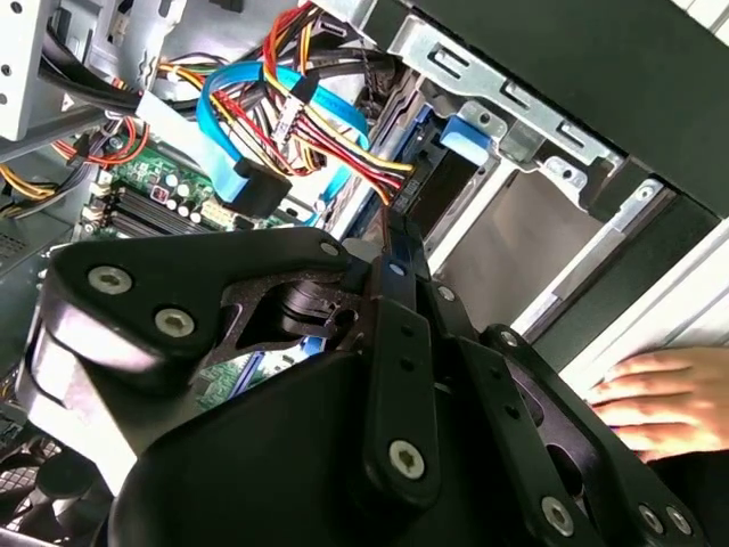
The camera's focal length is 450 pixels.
(1) How much distance separates the camera from the spot at (426,214)?
Solution: Roughly 172mm.
(2) For this image, determine the depth of the spot at (44,223).
Solution: Roughly 333mm from the viewpoint.
(3) In this picture, how far from the camera is the spot at (645,203)?
Solution: Estimated at 152mm.
(4) Please compare the spot at (662,305) and the spot at (440,294) and say which is nearer to the camera.
Solution: The spot at (440,294), I think.
(5) Judging by depth only, is the spot at (403,33) nearer to the viewer than the spot at (525,450)? (Y/N)
Solution: N.
(6) Can you measure the spot at (645,203) to the spot at (525,450)?
Solution: Around 115mm.
(7) So how far is the spot at (44,223) from the spot at (426,214)?
Solution: I get 307mm.
